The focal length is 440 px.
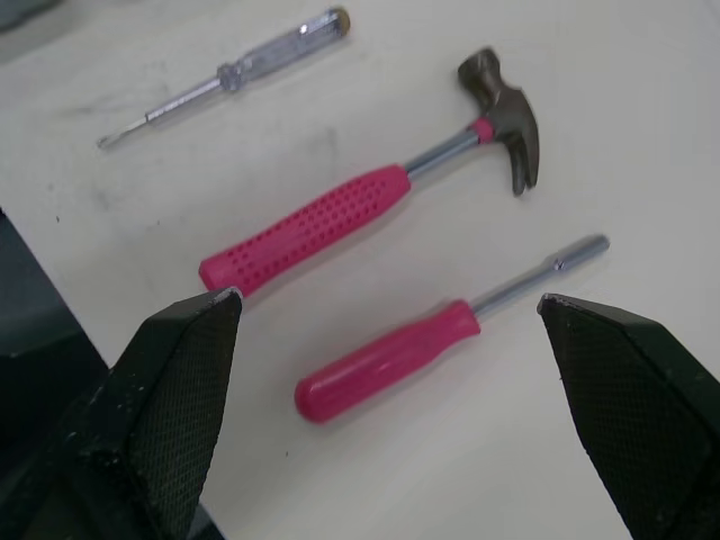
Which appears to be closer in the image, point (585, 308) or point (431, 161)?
point (585, 308)

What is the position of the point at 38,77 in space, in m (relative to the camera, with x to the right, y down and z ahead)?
(-0.144, -0.090, 0.194)

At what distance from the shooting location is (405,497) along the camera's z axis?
19.2 centimetres

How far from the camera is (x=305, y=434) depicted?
19.0cm

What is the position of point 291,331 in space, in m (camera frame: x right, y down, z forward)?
(-0.031, 0.025, 0.196)

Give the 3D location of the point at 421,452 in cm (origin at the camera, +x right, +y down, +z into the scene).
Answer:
(2.7, 7.9, 19.6)

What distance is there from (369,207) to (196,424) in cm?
13.6

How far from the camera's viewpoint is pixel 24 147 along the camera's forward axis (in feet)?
0.622

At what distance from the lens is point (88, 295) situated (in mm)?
186

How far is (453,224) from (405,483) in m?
0.121

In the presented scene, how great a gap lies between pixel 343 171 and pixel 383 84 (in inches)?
2.00

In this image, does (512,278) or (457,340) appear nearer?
(457,340)

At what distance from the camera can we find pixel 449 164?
0.218 meters

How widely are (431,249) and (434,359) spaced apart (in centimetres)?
5.3

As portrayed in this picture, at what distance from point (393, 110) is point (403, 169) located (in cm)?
3.8

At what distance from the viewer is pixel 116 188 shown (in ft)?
0.635

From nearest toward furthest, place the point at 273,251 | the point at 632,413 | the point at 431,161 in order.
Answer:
1. the point at 632,413
2. the point at 273,251
3. the point at 431,161

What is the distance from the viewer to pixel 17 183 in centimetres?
18.7

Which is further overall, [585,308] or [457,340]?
[457,340]

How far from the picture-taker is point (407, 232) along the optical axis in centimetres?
21.0

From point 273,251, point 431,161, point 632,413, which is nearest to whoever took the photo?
point 632,413

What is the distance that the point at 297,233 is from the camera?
0.188 meters

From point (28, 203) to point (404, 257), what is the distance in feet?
0.548
